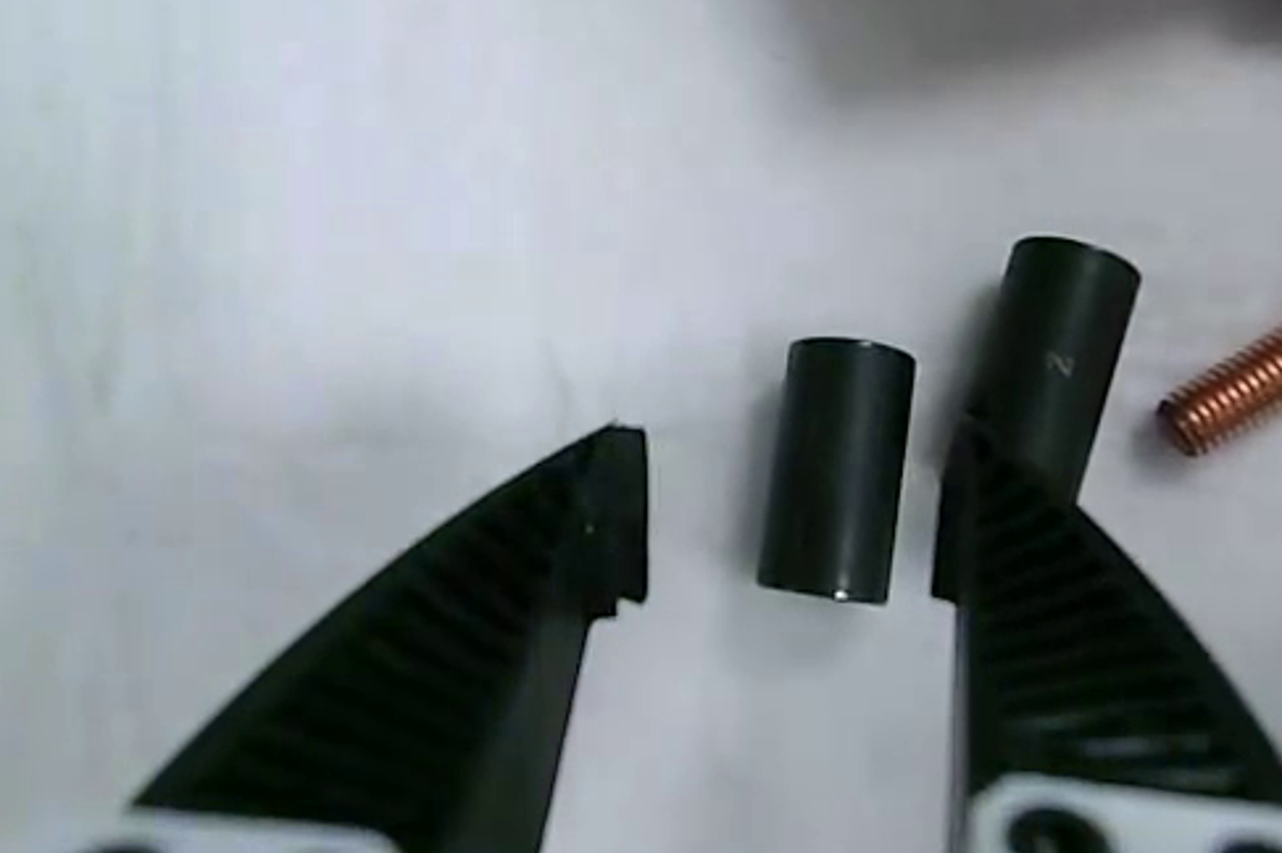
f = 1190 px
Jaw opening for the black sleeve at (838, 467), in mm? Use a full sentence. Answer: Side to side, the width of the black sleeve at (838, 467) is about 16 mm.
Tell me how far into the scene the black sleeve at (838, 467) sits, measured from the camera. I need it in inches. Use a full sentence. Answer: The depth of the black sleeve at (838, 467) is 6.1 in.
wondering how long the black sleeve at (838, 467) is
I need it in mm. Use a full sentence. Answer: The overall length of the black sleeve at (838, 467) works out to 33 mm.
